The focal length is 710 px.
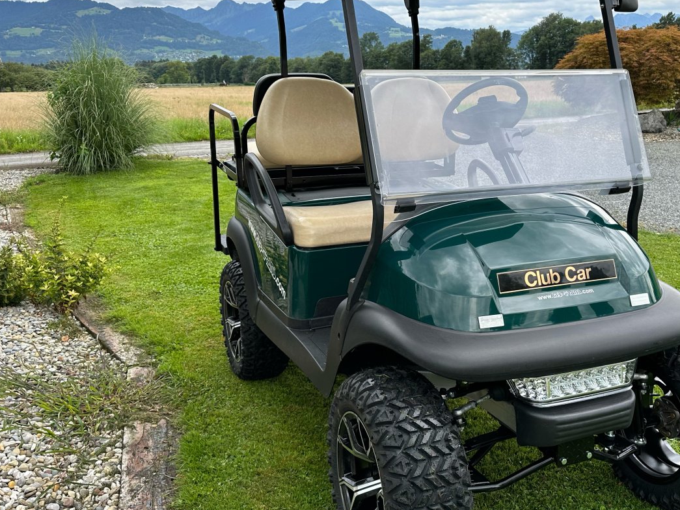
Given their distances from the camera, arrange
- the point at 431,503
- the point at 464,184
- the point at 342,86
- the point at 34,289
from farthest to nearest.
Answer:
the point at 34,289, the point at 342,86, the point at 464,184, the point at 431,503

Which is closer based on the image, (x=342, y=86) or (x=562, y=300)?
(x=562, y=300)

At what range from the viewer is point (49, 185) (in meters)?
11.0

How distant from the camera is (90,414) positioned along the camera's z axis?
11.0 feet

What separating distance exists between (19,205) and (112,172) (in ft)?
7.77

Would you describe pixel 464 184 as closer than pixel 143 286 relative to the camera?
Yes

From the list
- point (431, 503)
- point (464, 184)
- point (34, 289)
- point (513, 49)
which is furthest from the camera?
point (34, 289)

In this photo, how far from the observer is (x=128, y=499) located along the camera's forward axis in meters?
2.72

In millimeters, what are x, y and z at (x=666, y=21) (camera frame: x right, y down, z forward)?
(10251, -7343, 21485)

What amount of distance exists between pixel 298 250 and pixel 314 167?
37.3 inches

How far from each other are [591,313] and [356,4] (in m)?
1.23

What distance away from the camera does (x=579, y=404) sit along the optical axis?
1994 millimetres

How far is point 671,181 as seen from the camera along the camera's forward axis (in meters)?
9.98

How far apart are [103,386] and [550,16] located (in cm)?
273

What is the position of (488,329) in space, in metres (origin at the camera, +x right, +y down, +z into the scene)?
(0.41, 0.20, 1.92)

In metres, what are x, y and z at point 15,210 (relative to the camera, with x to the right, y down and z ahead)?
(-4.10, -0.57, 9.36)

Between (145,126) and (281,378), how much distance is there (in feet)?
30.2

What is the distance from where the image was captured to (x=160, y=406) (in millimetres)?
3519

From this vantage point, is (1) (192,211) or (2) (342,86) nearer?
(2) (342,86)

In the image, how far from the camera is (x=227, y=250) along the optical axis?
403 cm

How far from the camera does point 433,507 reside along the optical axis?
1895 millimetres

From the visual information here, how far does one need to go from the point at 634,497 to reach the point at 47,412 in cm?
254

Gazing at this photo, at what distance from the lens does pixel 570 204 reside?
7.59 feet
